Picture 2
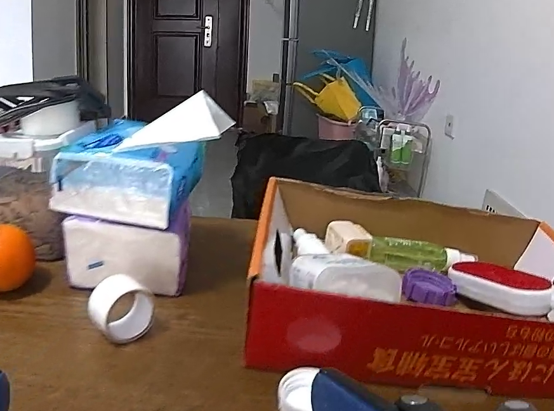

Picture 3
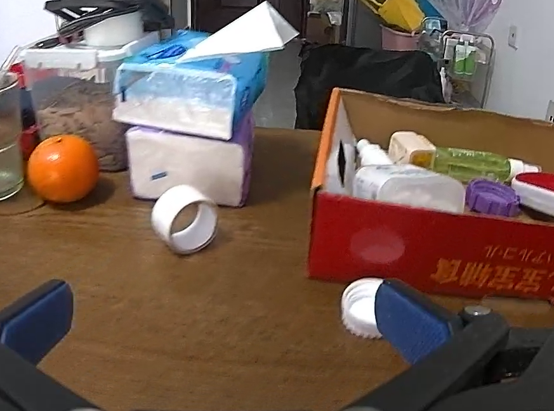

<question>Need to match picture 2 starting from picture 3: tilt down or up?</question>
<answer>up</answer>
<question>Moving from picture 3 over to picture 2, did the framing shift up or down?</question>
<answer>up</answer>
